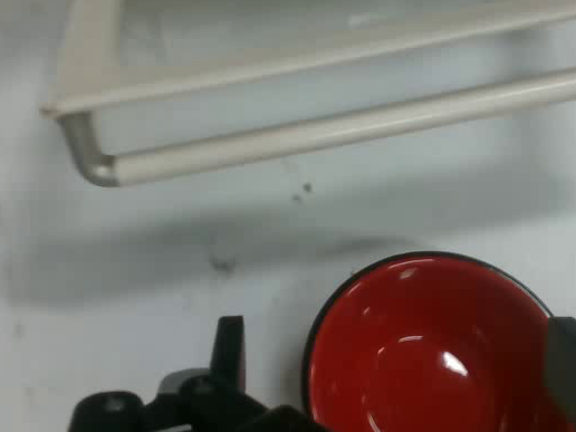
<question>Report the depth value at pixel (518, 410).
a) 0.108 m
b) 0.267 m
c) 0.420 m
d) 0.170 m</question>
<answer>c</answer>
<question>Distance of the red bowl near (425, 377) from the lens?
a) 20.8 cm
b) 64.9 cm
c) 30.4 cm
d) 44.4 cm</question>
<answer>d</answer>
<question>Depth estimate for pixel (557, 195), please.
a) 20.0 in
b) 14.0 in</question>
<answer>a</answer>
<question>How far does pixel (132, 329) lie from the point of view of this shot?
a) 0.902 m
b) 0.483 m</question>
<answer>b</answer>
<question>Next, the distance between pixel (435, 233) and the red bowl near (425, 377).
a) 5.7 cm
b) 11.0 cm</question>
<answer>b</answer>
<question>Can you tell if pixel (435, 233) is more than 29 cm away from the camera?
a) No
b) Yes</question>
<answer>b</answer>
